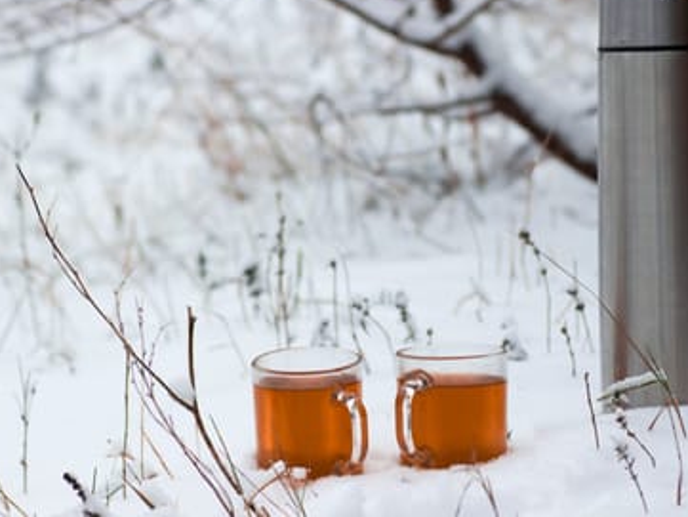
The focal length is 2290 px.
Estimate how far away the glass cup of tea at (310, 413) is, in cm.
150.3
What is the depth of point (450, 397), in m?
1.502
